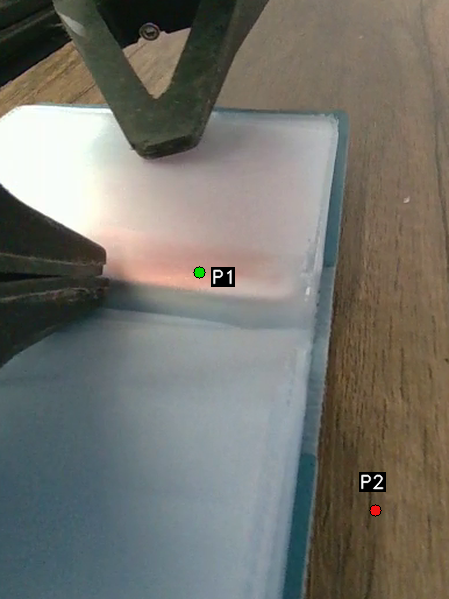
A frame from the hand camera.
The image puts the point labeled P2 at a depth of 67 millimetres.
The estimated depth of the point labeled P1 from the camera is 97 millimetres.
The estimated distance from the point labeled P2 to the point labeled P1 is 55 millimetres.
